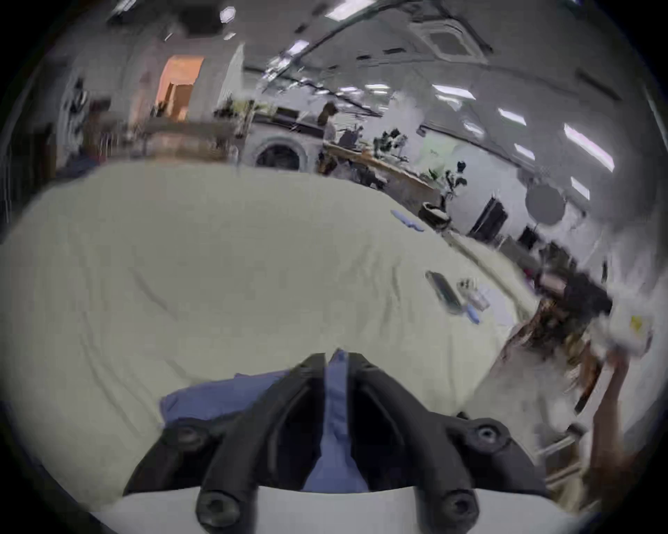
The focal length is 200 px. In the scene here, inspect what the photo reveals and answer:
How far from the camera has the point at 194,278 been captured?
29.1 centimetres

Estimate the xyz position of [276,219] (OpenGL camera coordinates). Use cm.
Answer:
(-16.8, 14.0, -54.4)

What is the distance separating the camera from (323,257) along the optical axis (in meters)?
0.460

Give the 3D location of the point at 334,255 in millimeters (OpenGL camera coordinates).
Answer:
(0, 31, -485)

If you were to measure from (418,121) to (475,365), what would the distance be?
7.936 metres

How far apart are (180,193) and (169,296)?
476mm

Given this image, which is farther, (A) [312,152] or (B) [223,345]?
(A) [312,152]

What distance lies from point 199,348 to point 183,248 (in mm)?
232

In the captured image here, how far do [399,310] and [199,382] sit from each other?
1.221 feet

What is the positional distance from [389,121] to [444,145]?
8.132 feet

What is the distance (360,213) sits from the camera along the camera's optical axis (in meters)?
0.797

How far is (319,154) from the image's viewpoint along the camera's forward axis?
1444 mm

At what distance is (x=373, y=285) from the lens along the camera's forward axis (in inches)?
17.08

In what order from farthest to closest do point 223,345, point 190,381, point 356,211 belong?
point 356,211, point 223,345, point 190,381

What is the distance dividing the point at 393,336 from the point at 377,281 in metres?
0.149

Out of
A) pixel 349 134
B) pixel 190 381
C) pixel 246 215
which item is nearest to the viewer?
pixel 190 381

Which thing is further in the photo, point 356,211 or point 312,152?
point 312,152

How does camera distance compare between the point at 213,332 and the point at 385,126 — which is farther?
the point at 385,126

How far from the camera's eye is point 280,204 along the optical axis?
2.091 feet

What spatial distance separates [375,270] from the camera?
484 mm

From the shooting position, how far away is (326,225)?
0.602 m

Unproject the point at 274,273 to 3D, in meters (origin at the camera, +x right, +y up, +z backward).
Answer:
(-0.114, -0.012, -0.369)

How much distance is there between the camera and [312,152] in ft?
4.588
